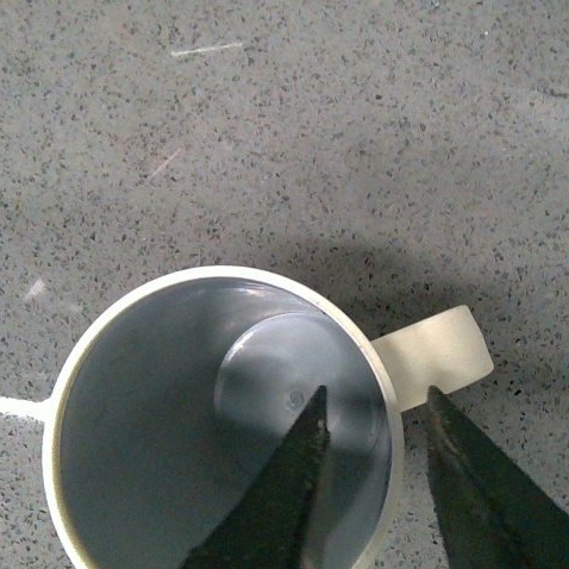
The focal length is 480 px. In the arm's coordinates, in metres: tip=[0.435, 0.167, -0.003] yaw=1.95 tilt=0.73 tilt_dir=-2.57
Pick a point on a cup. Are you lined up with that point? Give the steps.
Cup: pixel (138, 435)
Going straight down, the gripper lands at: (365, 397)
Error right in the image ~ -0.066 m
Error up in the image ~ -0.012 m
Image right, in the arm's axes = (cos(yaw), sin(yaw)) = (cos(1.95), sin(1.95)) = (-0.370, 0.929)
Image up, in the arm's axes = (-sin(yaw), cos(yaw)) = (-0.929, -0.370)
Move = error right * image right + error up * image up = -0.066 * (-0.370, 0.929) + (-0.012) * (-0.929, -0.370) = (0.036, -0.057) m
New position = tip + move = (0.435, 0.167) + (0.036, -0.057) = (0.471, 0.110) m
Length of the move = sqrt(0.036**2 + (-0.057)**2) = 0.067 m
Lined up (within 0.02 m)? 0.067 >= 0.02, so no
